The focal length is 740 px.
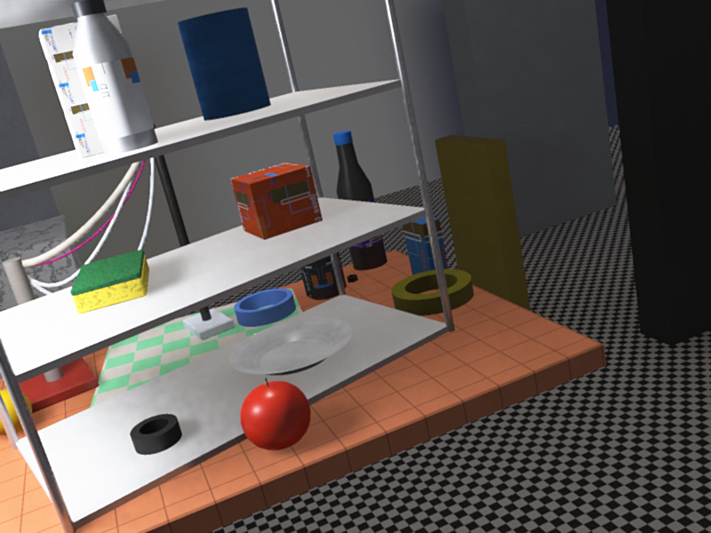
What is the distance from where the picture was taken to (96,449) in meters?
0.821

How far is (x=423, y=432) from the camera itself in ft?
2.487

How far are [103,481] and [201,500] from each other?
124 mm

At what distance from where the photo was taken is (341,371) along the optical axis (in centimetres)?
87.7

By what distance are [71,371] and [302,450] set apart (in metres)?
0.465

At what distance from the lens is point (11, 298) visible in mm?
2313

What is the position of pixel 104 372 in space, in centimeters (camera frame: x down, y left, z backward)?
(15.2, 36.0, -105.7)

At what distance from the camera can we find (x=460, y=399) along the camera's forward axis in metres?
0.772

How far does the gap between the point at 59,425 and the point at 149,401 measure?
0.364 ft

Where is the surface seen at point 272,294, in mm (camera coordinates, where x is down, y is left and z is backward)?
(45, 132, -1174)

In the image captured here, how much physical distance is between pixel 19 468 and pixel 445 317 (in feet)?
1.737

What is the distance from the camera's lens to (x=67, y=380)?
3.338ft

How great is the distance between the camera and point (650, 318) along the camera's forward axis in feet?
8.997

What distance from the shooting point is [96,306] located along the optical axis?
0.780 meters

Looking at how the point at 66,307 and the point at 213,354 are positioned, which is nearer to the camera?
the point at 66,307

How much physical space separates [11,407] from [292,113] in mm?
504

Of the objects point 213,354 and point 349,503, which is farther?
point 349,503

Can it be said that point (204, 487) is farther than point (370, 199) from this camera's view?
No

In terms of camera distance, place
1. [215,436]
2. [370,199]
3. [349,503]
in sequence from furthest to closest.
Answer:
[349,503], [370,199], [215,436]

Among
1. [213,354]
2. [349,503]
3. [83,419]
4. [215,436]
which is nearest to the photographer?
[215,436]

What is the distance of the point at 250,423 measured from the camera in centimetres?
72.6

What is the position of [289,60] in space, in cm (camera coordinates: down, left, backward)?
(-28.6, 9.2, -102.6)

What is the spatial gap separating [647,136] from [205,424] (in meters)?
2.096
